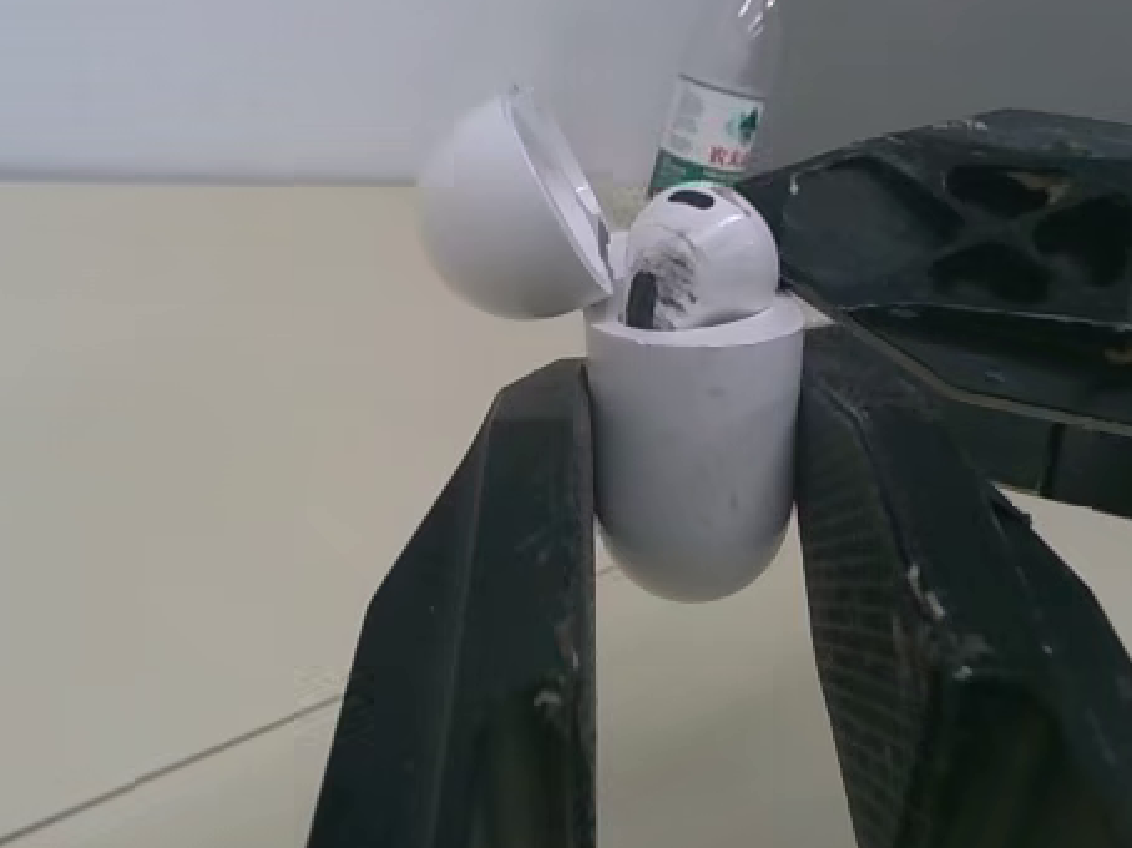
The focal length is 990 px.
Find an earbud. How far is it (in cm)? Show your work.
Position in the image: (699, 250)
Opposite edges: (627, 256), (776, 256)
Size in the image = 776 - 627 = 149 px
Real size ≈ 1.3 cm
Depth = focal length × real size / size in the image = 990 × 1.3 / 149 = 8.6 cm
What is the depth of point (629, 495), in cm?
8.6
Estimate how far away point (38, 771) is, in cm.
20.5
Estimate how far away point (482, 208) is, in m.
0.083
